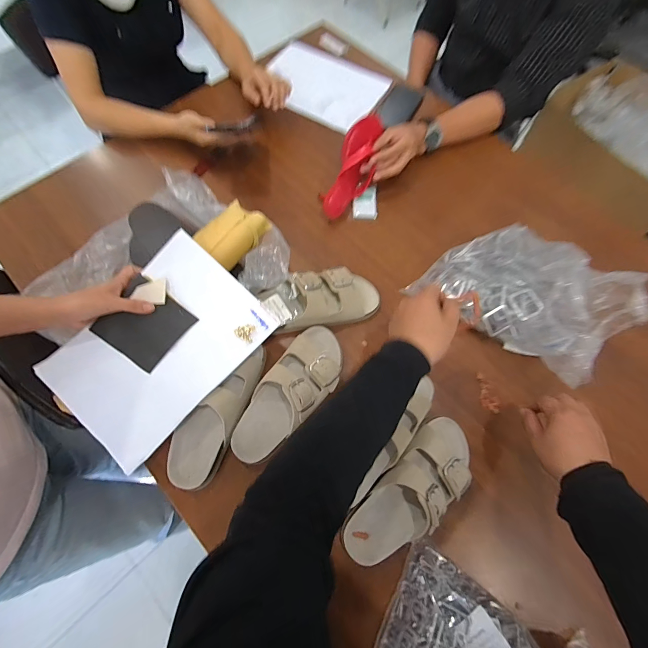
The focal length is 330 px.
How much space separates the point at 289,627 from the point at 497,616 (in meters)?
0.332

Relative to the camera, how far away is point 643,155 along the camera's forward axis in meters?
1.067

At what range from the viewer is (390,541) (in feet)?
1.475

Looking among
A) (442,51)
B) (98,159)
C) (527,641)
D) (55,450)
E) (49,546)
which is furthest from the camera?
(442,51)

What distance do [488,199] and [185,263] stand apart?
635 mm

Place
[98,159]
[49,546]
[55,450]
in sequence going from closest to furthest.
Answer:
[49,546], [55,450], [98,159]

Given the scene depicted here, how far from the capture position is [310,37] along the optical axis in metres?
0.894

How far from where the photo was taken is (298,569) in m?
0.276

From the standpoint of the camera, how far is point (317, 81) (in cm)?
80.3

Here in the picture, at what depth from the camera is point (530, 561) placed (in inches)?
18.94

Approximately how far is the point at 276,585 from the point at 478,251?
56.4cm

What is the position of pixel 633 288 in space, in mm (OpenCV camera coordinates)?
(443, -51, 471)

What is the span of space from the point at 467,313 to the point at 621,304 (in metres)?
0.209

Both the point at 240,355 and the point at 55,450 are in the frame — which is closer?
the point at 240,355

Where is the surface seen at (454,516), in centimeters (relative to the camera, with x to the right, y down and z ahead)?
(19.8, 29.4, 50.1)

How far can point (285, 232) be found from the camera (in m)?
0.658

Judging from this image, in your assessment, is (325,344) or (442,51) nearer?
(325,344)

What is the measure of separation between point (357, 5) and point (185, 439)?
260.1 cm

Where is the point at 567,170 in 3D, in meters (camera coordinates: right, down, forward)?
(0.829, -0.523, 1.122)

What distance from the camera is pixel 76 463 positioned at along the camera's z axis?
66.1 cm

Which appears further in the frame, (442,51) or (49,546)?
(442,51)

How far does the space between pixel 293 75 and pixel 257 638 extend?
1.013 m

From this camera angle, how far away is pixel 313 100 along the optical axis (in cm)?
79.6
